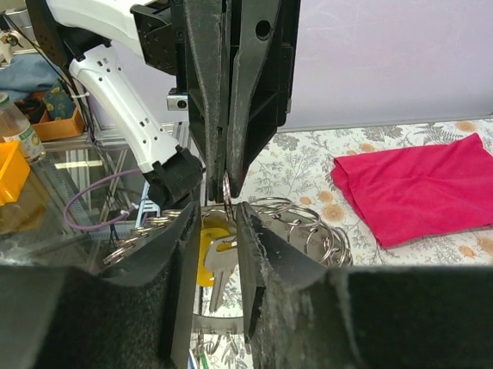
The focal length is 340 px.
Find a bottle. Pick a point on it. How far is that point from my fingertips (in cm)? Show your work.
Where the fingertips would meet: pixel (219, 208), depth ≈ 14.9 cm
Bottle: pixel (12, 124), depth ≈ 72.3 cm
Forward = object depth - fingertip depth = 72.3 - 14.9 = 57.4 cm
Right of the fingertips ≈ -45.0 cm
Down from the fingertips ≈ -11.0 cm
Total distance = √(forward² + right² + down²) = √(57.4² + (-45.0)² + (-11.0)²) = 73.8 cm
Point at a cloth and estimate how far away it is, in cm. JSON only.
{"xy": [417, 192], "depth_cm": 60.4}
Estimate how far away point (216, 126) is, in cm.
15.1
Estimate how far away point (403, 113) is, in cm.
83.7
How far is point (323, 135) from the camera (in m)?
0.771
